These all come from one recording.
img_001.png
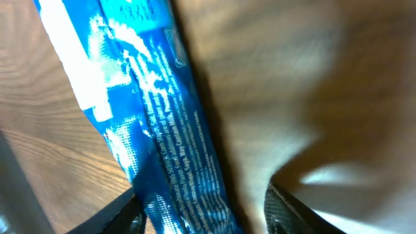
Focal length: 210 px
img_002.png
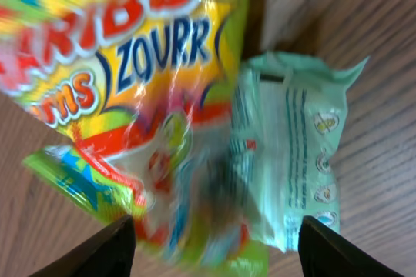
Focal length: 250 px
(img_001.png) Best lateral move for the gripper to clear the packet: right.
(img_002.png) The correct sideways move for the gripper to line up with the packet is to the right.
